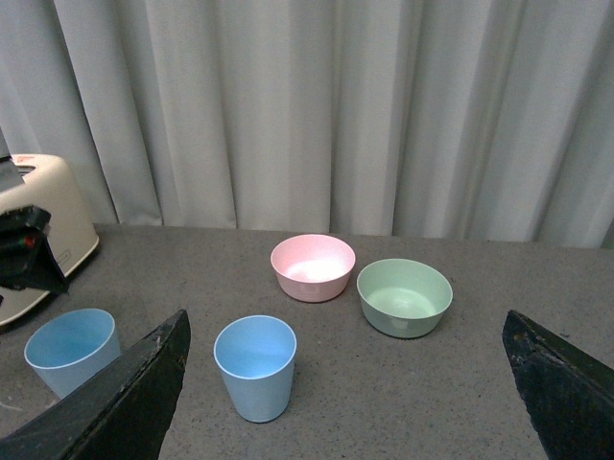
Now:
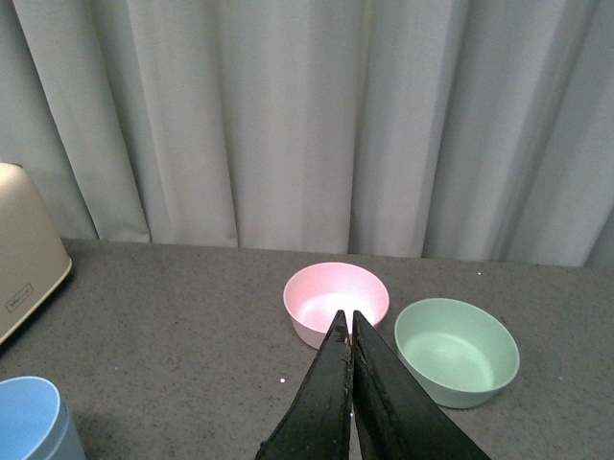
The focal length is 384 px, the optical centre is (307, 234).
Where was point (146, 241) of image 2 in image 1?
[159, 224]
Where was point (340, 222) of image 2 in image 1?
[321, 205]
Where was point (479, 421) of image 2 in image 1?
[421, 346]
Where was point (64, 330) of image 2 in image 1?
[95, 288]
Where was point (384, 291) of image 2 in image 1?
[351, 254]
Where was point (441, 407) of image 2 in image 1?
[392, 337]
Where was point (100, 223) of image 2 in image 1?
[120, 209]
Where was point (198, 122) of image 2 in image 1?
[203, 121]
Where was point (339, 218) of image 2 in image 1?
[320, 202]
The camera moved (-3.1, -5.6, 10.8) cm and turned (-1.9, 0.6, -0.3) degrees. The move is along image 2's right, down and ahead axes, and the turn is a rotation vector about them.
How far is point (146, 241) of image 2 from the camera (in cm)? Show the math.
Same point in image 1: (159, 224)
Lens distortion: small
With the camera's turn undone = (159, 224) rotated by (1.9, -0.6, 0.3) degrees = (154, 210)
Shift in y = 210 - 241 = -31 px
Pixels from centre = 210 - 234 = -24 px
Depth = (focal length * move down - pixels from centre * move ahead) / shift = (384 * (-5.6) - (-24) * 10.8) / (-31) = (-2150.4 - (-259.2)) / (-31) = -1891.2 / (-31) = 61.0 cm
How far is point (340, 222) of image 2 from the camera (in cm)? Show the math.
Same point in image 1: (321, 205)
Lens distortion: small
With the camera's turn undone = (321, 205) rotated by (1.9, -0.6, 0.3) degrees = (317, 192)
Shift in y = 192 - 222 = -30 px
Pixels from centre = 192 - 234 = -42 px
Depth = (focal length * move down - pixels from centre * move ahead) / shift = (384 * (-5.6) - (-42) * 10.8) / (-30) = (-2150.4 - (-453.6)) / (-30) = -1696.8 / (-30) = 56.6 cm
